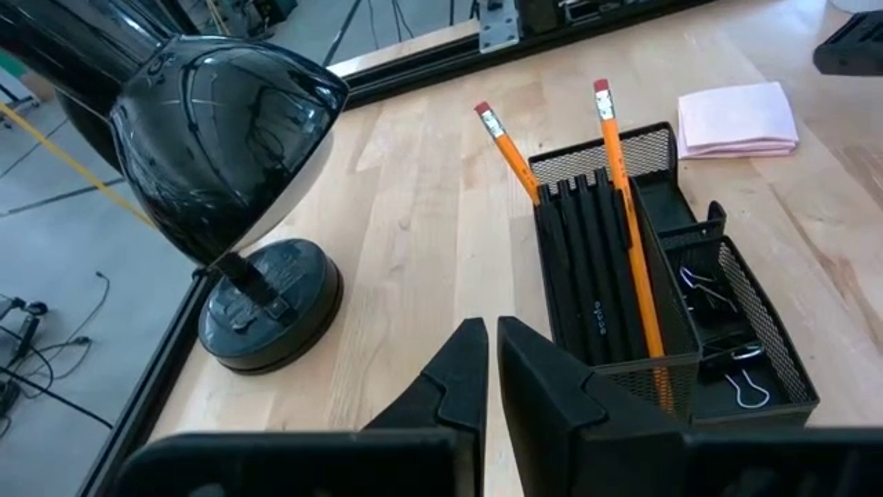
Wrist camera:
the pencil at column 651, row 329 side-to-side offset (metres; positive means right): 0.08
gripper translation to the black gooseneck desk lamp at column 222, row 108 (metres; count right and up and forward as positive): (-0.12, 0.05, 0.12)
distance from camera to the pencil at column 651, row 329 (metres): 0.20
